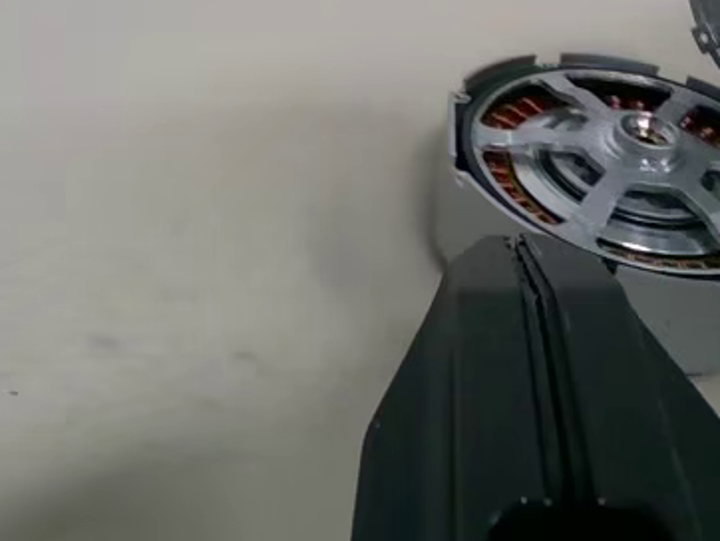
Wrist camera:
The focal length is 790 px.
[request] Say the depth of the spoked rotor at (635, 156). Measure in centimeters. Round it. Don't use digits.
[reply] Sixteen centimetres.
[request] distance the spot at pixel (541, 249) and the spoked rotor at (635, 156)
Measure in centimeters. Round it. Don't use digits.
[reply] Eight centimetres.
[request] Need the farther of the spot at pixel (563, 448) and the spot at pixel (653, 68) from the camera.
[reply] The spot at pixel (653, 68).
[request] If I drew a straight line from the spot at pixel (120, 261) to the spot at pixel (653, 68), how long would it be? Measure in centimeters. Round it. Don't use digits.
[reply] Thirteen centimetres.
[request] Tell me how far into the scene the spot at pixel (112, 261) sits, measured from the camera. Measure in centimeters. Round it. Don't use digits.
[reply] Sixteen centimetres.
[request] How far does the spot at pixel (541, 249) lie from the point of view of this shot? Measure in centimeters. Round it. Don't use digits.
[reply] Nine centimetres.
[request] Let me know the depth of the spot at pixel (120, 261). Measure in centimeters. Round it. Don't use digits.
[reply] Sixteen centimetres.
